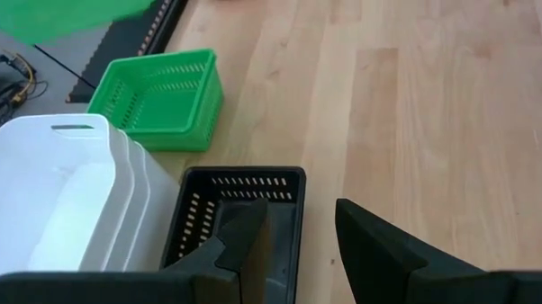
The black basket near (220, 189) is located twenty centimetres from the end effector's fingertips.
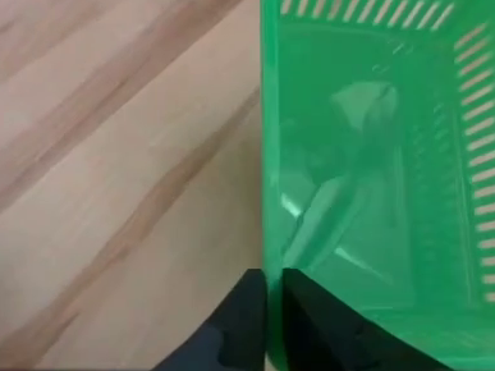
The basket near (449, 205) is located twelve centimetres from the end effector's fingertips.
